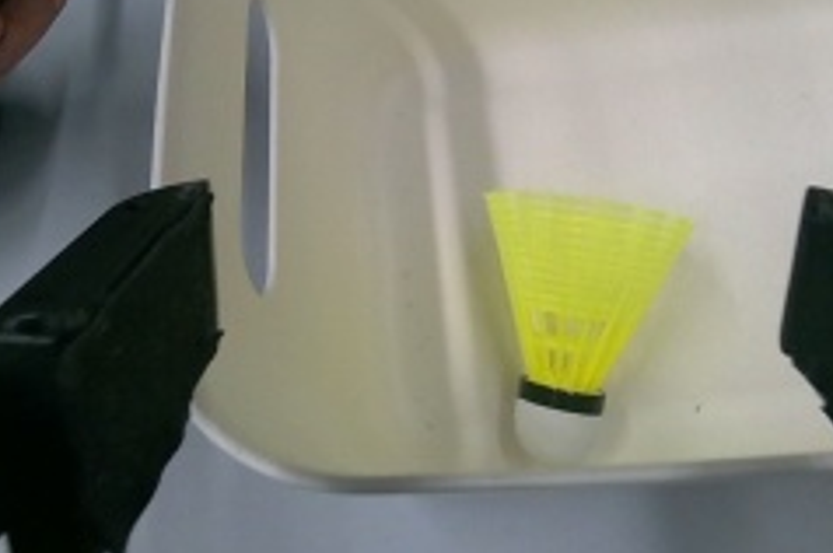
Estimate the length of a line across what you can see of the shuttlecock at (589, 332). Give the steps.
True span ≈ 7.8 cm
Endpoints: (589, 201), (589, 449)
Span in the image = 449 - 201 = 248 px
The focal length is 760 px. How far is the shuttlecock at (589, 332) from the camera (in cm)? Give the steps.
Depth = focal length · true span / span in the image = 760 · 7.8 / 248 = 23.9 cm
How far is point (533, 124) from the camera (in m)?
0.29
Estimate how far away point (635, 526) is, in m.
0.23
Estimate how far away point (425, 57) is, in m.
0.30
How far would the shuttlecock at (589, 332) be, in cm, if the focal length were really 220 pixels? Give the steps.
Depth = focal length · true span / span in the image = 220 · 7.8 / 248 = 6.9 cm
